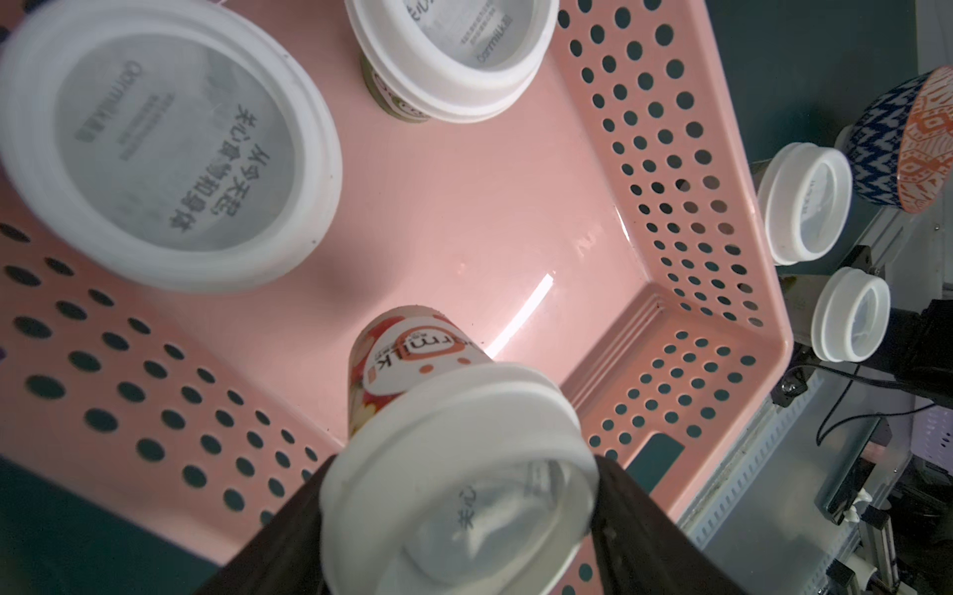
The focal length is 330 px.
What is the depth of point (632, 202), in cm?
22.3
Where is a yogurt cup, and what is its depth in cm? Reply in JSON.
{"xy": [451, 58], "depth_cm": 10.3}
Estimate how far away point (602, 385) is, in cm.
26.2
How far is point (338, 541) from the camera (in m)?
0.063
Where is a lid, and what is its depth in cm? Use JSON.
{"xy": [405, 484], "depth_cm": 6.0}
